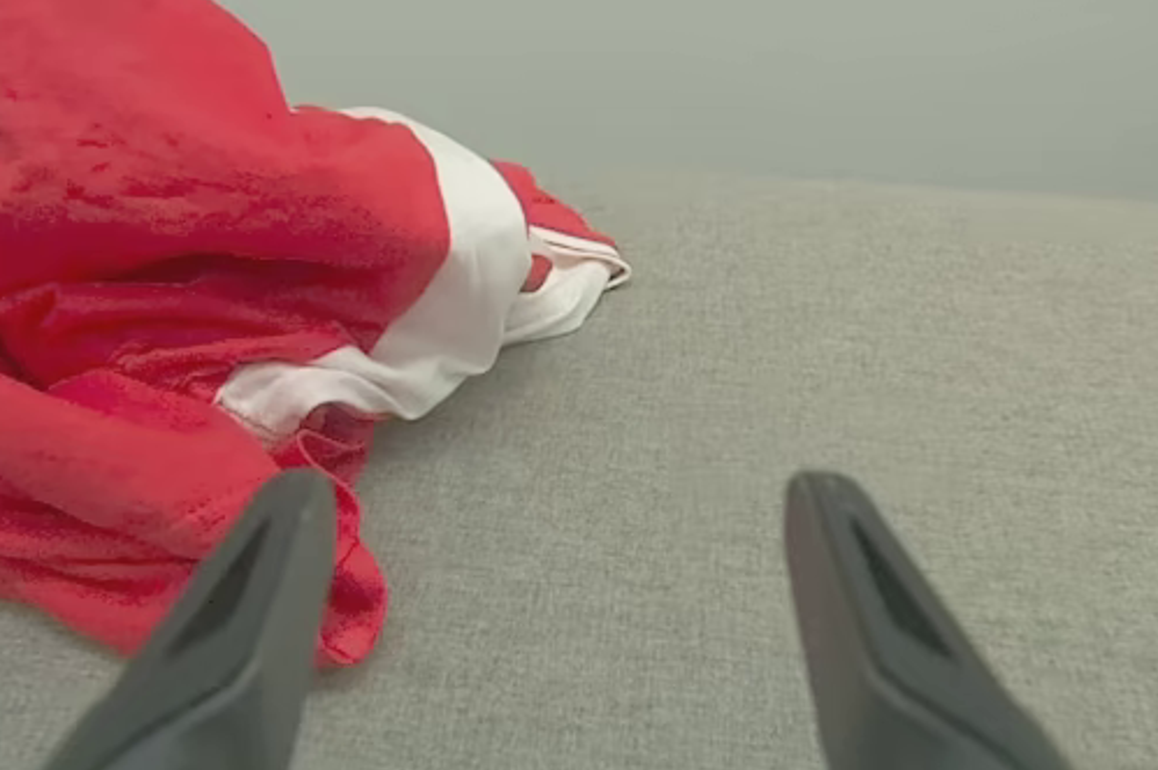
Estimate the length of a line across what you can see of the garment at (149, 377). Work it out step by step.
Real size ≈ 13.9 cm
Edges: (22, 604), (303, 105)
Size in pixels = sqrt((303 - 22)^2 + (604 - 105)^2) = 573 px
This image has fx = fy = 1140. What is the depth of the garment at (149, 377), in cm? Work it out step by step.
Distance = focal length * real size / size in pixels = 1140 * 13.9 / 573 = 27.7 cm
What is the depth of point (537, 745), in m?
0.24
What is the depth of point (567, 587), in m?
0.28
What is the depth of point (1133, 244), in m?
0.44
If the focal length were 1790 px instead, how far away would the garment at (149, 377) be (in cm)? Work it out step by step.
Distance = focal length * real size / size in pixels = 1790 * 13.9 / 573 = 43.4 cm
